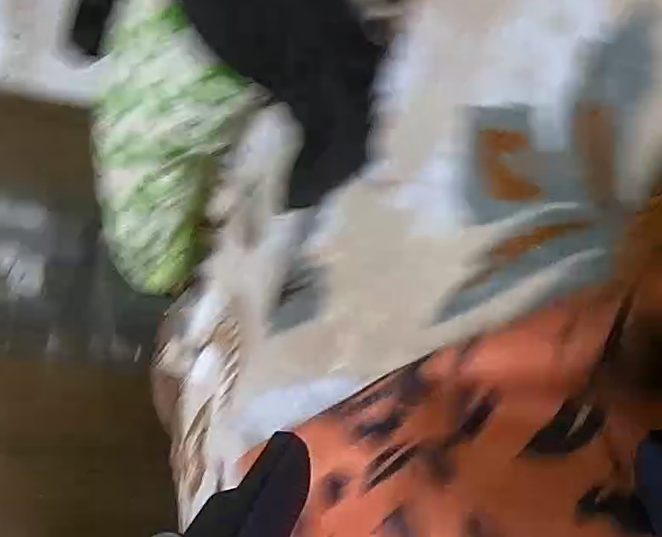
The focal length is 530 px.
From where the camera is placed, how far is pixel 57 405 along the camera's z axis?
3.299 ft

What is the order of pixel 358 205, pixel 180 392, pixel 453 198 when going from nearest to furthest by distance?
pixel 453 198 → pixel 358 205 → pixel 180 392

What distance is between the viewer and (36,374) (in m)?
1.00

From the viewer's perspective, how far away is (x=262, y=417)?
0.33 m

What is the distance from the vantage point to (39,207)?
1.07 m

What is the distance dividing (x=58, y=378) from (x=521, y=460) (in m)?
1.13

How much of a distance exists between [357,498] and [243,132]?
16.03 inches

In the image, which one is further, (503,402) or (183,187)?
(183,187)

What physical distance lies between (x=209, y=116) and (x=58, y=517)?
0.93m

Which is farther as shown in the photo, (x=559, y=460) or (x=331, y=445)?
(x=331, y=445)

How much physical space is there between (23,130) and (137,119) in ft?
2.62

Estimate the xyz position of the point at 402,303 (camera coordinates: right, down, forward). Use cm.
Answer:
(3.7, 1.8, 27.2)

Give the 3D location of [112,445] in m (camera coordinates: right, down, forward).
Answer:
(-0.496, 0.367, 1.042)

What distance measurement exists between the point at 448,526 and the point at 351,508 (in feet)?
0.19

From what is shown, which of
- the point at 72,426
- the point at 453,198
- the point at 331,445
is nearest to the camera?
the point at 331,445

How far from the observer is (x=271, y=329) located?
444 millimetres

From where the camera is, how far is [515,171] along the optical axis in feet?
0.70

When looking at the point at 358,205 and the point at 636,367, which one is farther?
the point at 358,205

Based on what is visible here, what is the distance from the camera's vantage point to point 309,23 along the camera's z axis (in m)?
0.36

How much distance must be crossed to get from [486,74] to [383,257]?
0.12 m

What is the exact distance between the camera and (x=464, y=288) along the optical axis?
0.23 meters

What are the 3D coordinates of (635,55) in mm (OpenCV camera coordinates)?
(109, -83, 162)

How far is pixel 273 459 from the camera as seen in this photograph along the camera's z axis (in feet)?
0.33
